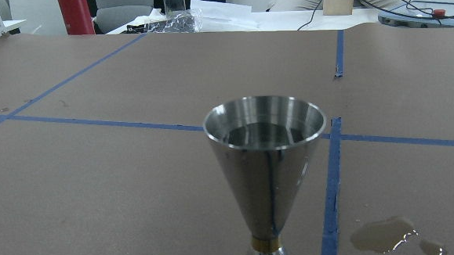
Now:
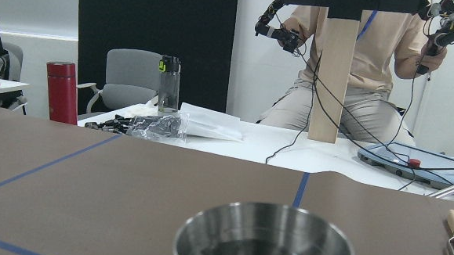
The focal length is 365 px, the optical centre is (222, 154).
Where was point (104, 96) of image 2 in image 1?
[99, 23]
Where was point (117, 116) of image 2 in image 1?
[129, 27]
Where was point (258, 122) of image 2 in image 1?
[267, 10]
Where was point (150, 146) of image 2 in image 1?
[179, 37]
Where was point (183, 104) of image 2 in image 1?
[192, 1]
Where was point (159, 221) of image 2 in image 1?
[219, 85]
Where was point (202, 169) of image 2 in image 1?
[238, 44]
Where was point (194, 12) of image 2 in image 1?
out of view
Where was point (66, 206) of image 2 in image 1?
[128, 90]
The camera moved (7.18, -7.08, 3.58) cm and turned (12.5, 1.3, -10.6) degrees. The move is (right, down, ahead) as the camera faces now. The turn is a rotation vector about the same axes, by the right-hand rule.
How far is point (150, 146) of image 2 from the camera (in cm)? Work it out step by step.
Same point in image 1: (179, 37)
Lens distortion: small
Corrected for the turn = (179, 37) rotated by (-12.5, -1.3, 10.6) degrees = (187, 113)
Parallax in x = 187 - 150 = 37 px
Pixels from centre = 187 - 222 = -35 px
Depth = (focal length × move right - pixels from centre × move ahead) / parallax = (365 × 7.18 - (-35) × 3.58) / 37 = (2620.7 - (-125.3)) / 37 = 2746 / 37 = 74.2 cm
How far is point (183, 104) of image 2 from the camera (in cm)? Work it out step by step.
Same point in image 1: (192, 1)
Lens distortion: small
Corrected for the turn = (192, 1) rotated by (-12.5, -1.3, 10.6) degrees = (206, 84)
Parallax in x = 206 - 183 = 23 px
Pixels from centre = 206 - 222 = -16 px
Depth = (focal length × move right - pixels from centre × move ahead) / parallax = (365 × 7.18 - (-16) × 3.58) / 23 = (2620.7 - (-57.28)) / 23 = 2677.98 / 23 = 116.4 cm
